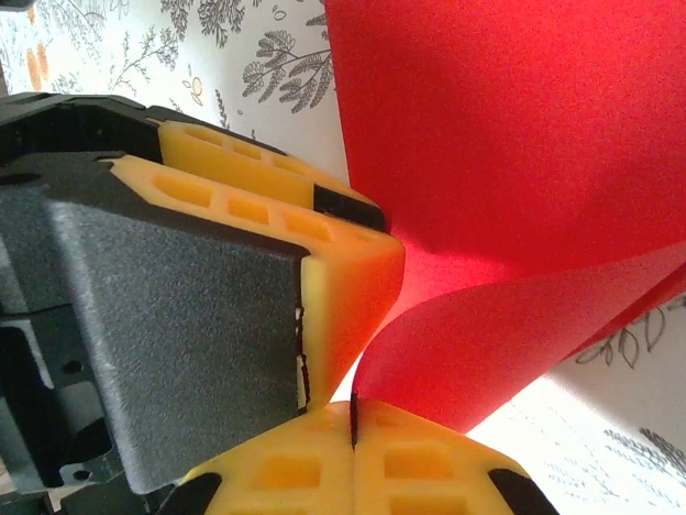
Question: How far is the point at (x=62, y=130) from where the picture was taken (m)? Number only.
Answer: 0.09

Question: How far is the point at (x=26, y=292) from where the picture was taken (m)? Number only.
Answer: 0.06

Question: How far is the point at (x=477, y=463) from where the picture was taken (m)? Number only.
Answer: 0.06

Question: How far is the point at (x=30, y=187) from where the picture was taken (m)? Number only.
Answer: 0.06

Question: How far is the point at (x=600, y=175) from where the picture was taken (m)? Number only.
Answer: 0.08

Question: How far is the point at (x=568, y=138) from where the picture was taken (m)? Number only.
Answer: 0.08

